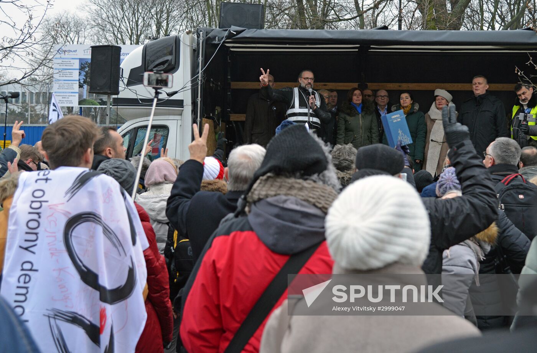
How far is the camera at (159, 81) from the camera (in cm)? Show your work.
Edge pixels: (143, 79), (172, 81)
Physical span ≈ 22.3 cm
Apparent span = √((172 - 143)² + (81 - 79)²) = 29 px
Focal length ≈ 550 px
Distance from the camera = focal length × physical span / apparent span = 550 × 22.3 / 29 = 422.9 cm
